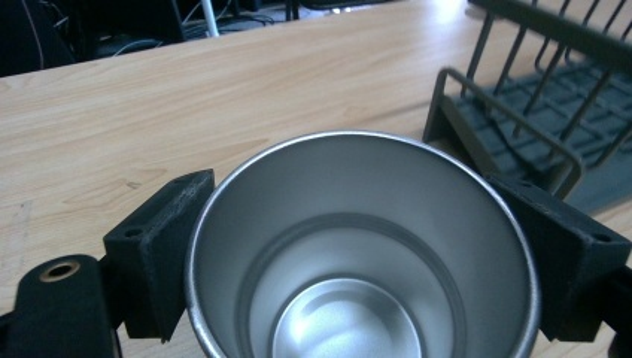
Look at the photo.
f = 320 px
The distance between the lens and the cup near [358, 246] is 11 centimeters.
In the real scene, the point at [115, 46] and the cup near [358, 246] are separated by 198 centimeters, point to point.
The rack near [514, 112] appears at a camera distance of 15 centimeters.
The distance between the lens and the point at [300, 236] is 10 centimeters.
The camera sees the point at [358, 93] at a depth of 27 centimeters.
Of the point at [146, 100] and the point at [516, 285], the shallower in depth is the point at [516, 285].
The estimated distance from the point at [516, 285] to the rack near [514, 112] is 11 centimeters.
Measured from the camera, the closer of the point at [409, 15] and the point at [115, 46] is the point at [409, 15].
